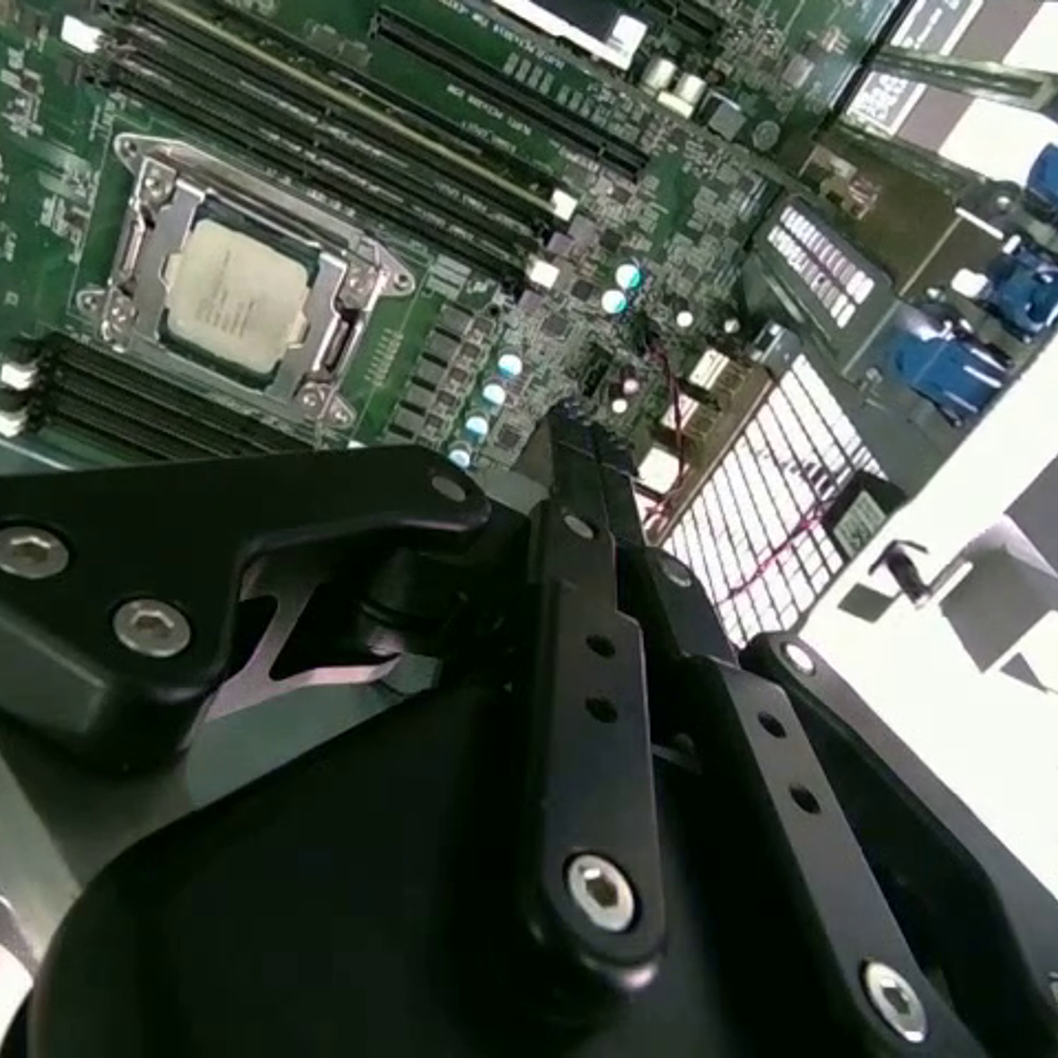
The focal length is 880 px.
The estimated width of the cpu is 2 in.
